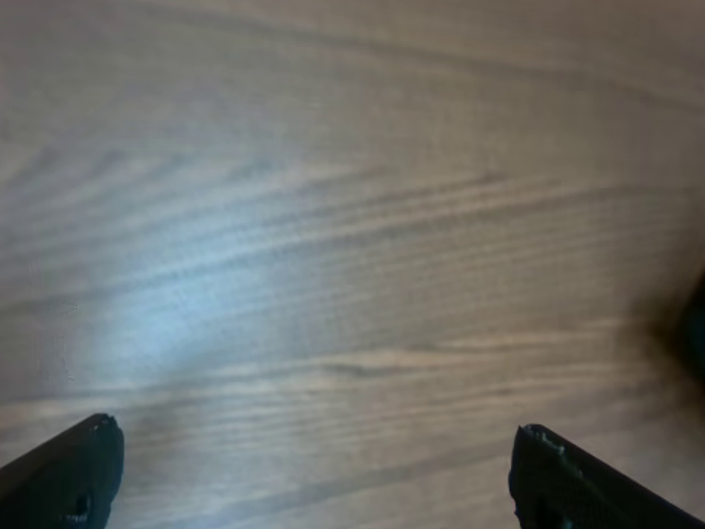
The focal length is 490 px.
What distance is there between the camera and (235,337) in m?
0.27

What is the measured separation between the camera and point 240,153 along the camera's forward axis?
288 millimetres

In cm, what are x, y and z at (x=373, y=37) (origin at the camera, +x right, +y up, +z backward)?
(1.4, 15.9, -34.7)

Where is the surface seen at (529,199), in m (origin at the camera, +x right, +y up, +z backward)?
(0.139, 0.051, -0.397)

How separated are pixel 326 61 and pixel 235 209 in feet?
0.40

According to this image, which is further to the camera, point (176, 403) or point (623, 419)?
point (623, 419)

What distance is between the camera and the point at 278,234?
29.3 cm

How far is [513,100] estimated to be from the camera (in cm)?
40.4

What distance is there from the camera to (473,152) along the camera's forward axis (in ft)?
1.23

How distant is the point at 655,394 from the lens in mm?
437

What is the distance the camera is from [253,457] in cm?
26.8

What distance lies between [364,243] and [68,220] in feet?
0.56

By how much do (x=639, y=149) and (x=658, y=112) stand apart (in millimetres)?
56

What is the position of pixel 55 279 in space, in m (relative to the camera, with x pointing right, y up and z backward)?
(-0.147, -0.007, -0.233)

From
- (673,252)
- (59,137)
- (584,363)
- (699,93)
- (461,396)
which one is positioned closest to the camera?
(59,137)

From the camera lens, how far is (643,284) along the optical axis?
45.0 centimetres

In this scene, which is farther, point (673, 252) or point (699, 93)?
point (699, 93)

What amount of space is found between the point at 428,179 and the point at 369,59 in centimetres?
9.2

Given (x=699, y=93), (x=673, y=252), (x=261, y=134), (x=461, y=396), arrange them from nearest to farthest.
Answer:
(x=261, y=134)
(x=461, y=396)
(x=673, y=252)
(x=699, y=93)

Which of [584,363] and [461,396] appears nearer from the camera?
[461,396]

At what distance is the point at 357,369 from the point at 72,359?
0.16 m

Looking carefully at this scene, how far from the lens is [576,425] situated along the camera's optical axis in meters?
0.39

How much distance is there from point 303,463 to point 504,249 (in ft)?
0.69
